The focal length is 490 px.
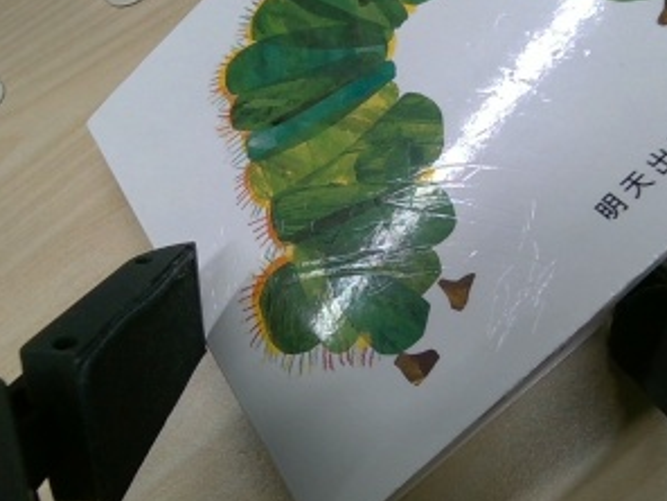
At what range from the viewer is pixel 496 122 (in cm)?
8.0

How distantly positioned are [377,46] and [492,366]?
2.82 inches

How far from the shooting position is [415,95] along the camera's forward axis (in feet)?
0.289

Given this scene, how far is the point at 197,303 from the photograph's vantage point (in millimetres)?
92

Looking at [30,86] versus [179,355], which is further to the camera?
[30,86]

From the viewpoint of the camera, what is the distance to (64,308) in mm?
139

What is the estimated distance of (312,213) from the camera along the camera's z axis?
0.334ft

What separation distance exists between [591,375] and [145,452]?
0.085 metres

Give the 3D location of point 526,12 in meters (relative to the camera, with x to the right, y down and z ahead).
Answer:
(0.034, -0.042, 0.084)

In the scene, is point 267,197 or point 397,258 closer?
point 397,258

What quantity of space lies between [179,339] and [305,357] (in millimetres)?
22

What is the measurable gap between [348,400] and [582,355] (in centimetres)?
5.5

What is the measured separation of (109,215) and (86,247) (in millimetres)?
11

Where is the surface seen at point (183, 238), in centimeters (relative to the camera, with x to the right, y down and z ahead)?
(-3.1, -0.3, 10.3)

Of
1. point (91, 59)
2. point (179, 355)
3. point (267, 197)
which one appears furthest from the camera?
point (91, 59)

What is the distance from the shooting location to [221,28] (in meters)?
0.121

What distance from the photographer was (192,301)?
0.090 metres

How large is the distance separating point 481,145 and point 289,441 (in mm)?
58

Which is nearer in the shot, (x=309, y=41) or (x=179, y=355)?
(x=179, y=355)

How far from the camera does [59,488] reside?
67 mm

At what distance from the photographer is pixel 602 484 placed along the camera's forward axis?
0.090m

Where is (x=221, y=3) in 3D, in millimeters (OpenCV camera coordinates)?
(-28, -63, 125)

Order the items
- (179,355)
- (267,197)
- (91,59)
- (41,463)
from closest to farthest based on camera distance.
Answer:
(41,463) → (179,355) → (267,197) → (91,59)
